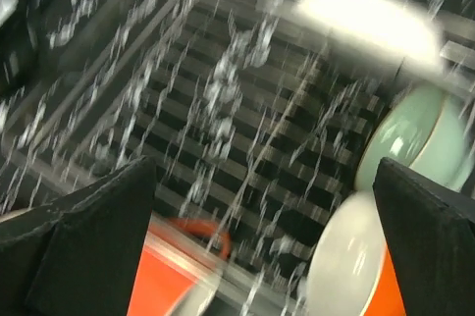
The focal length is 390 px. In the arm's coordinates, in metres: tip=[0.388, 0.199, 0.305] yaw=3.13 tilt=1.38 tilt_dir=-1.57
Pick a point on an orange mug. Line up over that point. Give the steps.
Orange mug: pixel (174, 292)
Where the gripper would land: (289, 266)
Gap right in the picture ≈ -0.095 m
Gap up in the picture ≈ -0.030 m
Picture right, in the arm's axes = (cos(yaw), sin(yaw)) = (cos(3.13), sin(3.13)) = (-1.000, 0.012)
Picture up, in the arm's axes = (-sin(yaw), cos(yaw)) = (-0.012, -1.000)
Move = gap right * picture right + gap up * picture up = -0.095 * (-1.000, 0.012) + (-0.030) * (-0.012, -1.000) = (0.095, 0.029) m
Target = tip + move = (0.388, 0.199) + (0.095, 0.029) = (0.483, 0.228) m
Length of the move = sqrt(0.095^2 + 0.029^2) = 0.099 m
Lined up before the move (within 0.02 m)? 0.099 >= 0.02, so no
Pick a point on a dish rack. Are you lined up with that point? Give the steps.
Dish rack: pixel (208, 84)
Where the gripper would land: (289, 266)
Gap right in the picture ≈ -0.096 m
Gap up in the picture ≈ 0.218 m
Picture right, in the arm's axes = (cos(yaw), sin(yaw)) = (cos(3.13), sin(3.13)) = (-1.000, 0.012)
Picture up, in the arm's axes = (-sin(yaw), cos(yaw)) = (-0.012, -1.000)
Move = gap right * picture right + gap up * picture up = -0.096 * (-1.000, 0.012) + 0.218 * (-0.012, -1.000) = (0.093, -0.219) m
Target = tip + move = (0.388, 0.199) + (0.093, -0.219) = (0.481, -0.020) m
Length of the move = sqrt(0.093^2 + (-0.219)^2) = 0.238 m
Lined up (within 0.02 m)? 0.238 >= 0.02, so no
